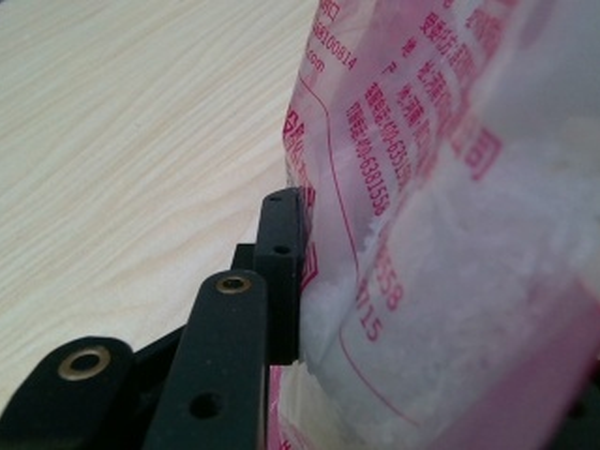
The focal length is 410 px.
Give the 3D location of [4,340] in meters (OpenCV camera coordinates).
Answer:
(-0.120, 0.047, 0.165)

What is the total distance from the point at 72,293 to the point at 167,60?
6.22 inches

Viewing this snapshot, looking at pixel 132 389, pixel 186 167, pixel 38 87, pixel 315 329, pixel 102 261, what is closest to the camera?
pixel 132 389

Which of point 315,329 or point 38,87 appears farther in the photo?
point 38,87

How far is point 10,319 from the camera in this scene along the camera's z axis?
6.72 inches

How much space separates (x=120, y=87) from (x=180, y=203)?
11.2 centimetres

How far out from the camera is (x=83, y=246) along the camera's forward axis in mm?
185

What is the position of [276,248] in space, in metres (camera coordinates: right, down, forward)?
(-0.005, 0.005, 0.091)

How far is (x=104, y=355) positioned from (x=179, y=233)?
0.120 meters

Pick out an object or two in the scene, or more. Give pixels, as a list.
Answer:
- bag (467, 216)

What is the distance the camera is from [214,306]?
7.0 cm

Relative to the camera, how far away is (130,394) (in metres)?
0.060

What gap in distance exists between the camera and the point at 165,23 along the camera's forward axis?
28.5cm

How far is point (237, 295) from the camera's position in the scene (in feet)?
0.243

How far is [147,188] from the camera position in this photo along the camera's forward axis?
197 millimetres

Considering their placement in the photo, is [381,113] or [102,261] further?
[102,261]

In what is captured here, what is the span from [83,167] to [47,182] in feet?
0.065

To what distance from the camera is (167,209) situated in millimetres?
188
